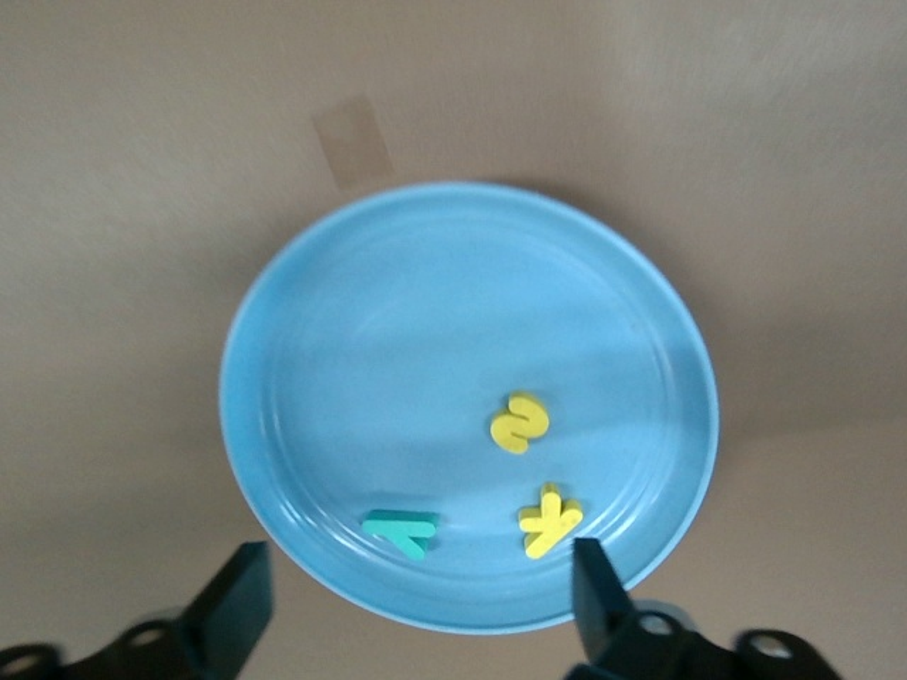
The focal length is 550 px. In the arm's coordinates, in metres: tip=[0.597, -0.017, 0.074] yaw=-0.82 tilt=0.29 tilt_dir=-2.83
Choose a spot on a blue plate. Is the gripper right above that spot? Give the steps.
Blue plate: at (430, 301)
Where the gripper would land: (455, 430)
Error right in the image ≈ -0.009 m
Error up in the image ≈ 0.058 m
Image right, in the arm's axes = (cos(yaw), sin(yaw)) = (cos(-0.82), sin(-0.82)) = (0.682, -0.731)
Image up, in the arm's axes = (-sin(yaw), cos(yaw)) = (0.731, 0.682)
Move = error right × image right + error up × image up = -0.009 × (0.682, -0.731) + 0.058 × (0.731, 0.682) = (0.036, 0.046) m
Goal = tip + move = (0.597, -0.017) + (0.036, 0.046) = (0.633, 0.029) m
Distance to move = √(0.036² + 0.046²) = 0.058 m
Lined up (within 0.02 m)? 0.058 ≥ 0.02, so no
